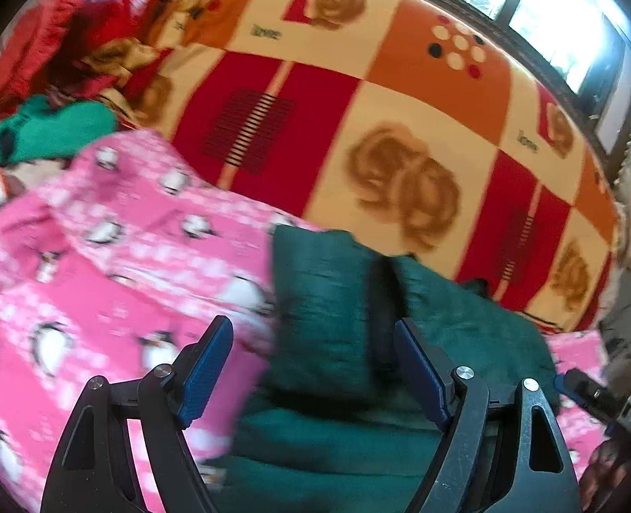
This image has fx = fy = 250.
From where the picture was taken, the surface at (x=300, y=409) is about 16.1cm away.
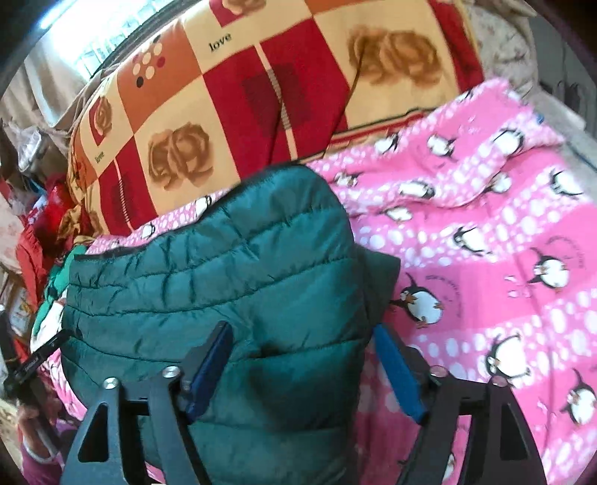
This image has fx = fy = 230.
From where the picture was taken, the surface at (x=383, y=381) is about 15.7cm away.
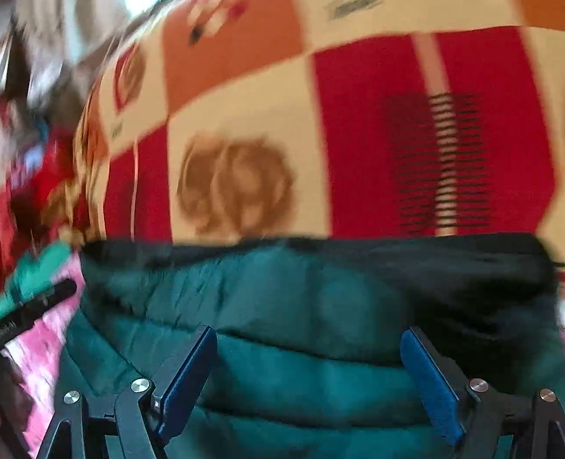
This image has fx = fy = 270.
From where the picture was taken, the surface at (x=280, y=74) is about 30.1cm away.
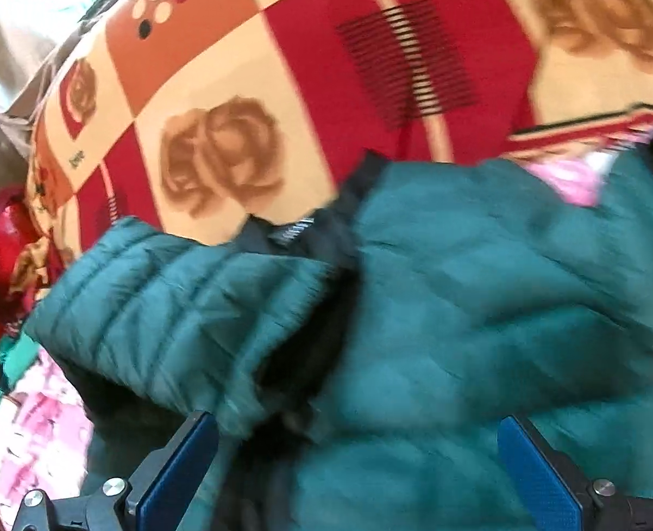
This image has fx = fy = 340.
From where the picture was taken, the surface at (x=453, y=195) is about 23.5cm away.
